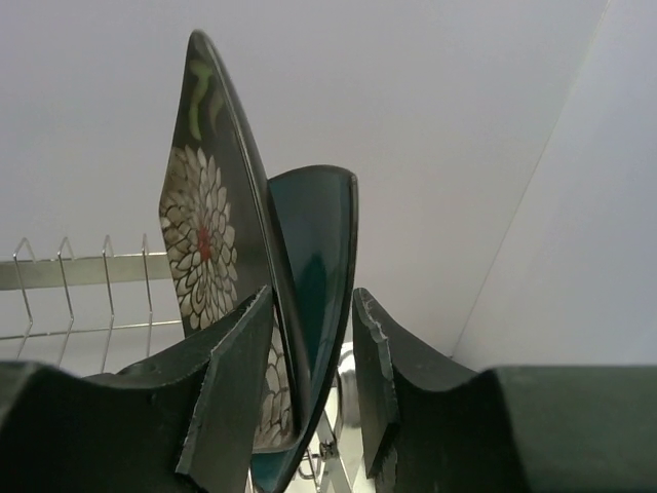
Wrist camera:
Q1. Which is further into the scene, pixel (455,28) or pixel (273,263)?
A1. Pixel (455,28) is further away.

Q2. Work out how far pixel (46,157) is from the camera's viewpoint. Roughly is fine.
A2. I'd say 38 centimetres.

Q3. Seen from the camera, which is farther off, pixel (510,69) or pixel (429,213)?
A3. Pixel (429,213), it's more distant.

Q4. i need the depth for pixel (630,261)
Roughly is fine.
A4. Looks like 47 centimetres.

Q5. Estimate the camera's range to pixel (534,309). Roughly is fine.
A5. Looks like 60 centimetres.

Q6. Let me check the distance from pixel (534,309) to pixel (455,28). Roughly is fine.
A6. approx 41 centimetres

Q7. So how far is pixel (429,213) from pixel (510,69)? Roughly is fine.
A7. I get 20 centimetres.

